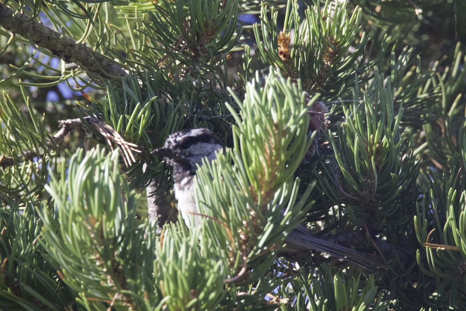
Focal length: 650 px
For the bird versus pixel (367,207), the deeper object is the bird.
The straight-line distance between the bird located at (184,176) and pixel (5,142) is 9.7 cm.
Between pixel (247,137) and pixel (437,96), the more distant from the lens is pixel (437,96).
